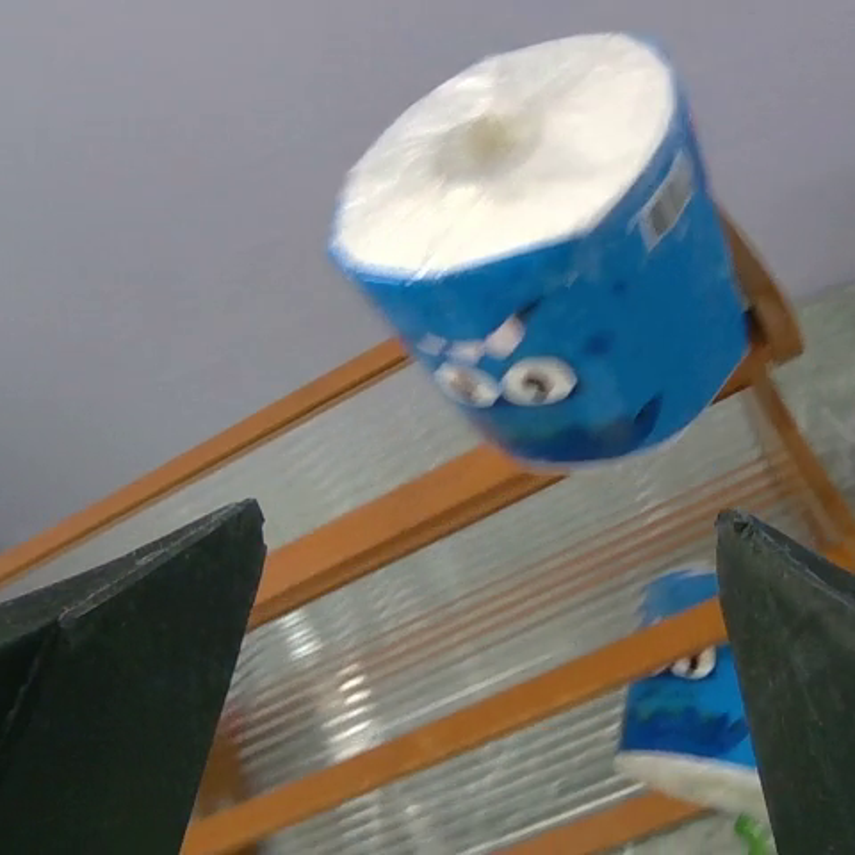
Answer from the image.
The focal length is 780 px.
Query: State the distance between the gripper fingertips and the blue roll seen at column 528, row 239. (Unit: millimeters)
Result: I estimate 81 millimeters.
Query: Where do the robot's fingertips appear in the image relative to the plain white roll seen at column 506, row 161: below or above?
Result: The robot's fingertips appear below the plain white roll seen at column 506, row 161 in the image.
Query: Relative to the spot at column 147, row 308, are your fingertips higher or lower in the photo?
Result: In the photo, the fingertips appear lower than the spot at column 147, row 308.
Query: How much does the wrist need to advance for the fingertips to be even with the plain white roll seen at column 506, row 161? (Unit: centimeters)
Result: Still 11.4 centimeters.
